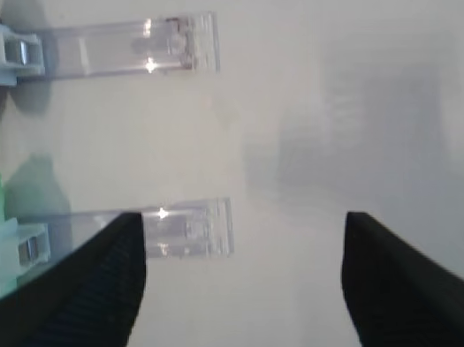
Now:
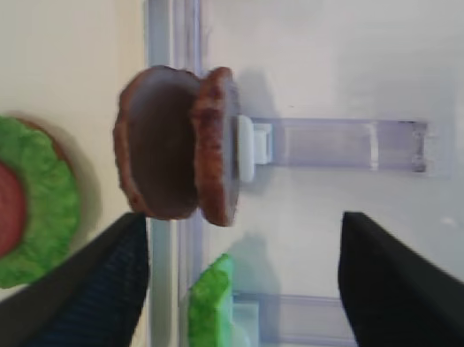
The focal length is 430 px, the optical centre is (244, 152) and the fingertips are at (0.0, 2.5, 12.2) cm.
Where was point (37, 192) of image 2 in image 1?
out of view
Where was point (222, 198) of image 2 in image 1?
out of view
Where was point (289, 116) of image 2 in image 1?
[60, 26]
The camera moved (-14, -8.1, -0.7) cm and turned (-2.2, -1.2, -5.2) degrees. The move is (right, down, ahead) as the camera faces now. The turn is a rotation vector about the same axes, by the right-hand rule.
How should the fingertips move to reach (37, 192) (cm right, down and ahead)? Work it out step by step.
Same point in image 1: out of view, so can't triangulate
Depth ≈ 29.1 cm
Right of the camera = (x - centre x) * depth / focal length = (37 - 244) * 29.1 / 430 = -14.0 cm
Down from the camera = (y - centre y) * depth / focal length = (192 - 152) * 29.1 / 430 = 2.7 cm
From the fingertips = (right, down, depth) - fingertips = (-14.0, 2.7, 29.1) - (0.0, 2.5, 12.2) = (-14.0, 0.2, 16.9) cm
Between the fingers? no
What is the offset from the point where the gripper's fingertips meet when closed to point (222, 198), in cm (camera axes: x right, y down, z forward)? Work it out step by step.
Same point in image 1: out of view, so can't triangulate
Depth ≈ 21.3 cm
Right of the camera = (x - centre x) * depth / focal length = (222 - 244) * 21.3 / 430 = -1.1 cm
Down from the camera = (y - centre y) * depth / focal length = (198 - 152) * 21.3 / 430 = 2.3 cm
From the fingertips = (right, down, depth) - fingertips = (-1.1, 2.3, 21.3) - (0.0, 2.5, 12.2) = (-1.1, -0.2, 9.1) cm
Between the fingers? no
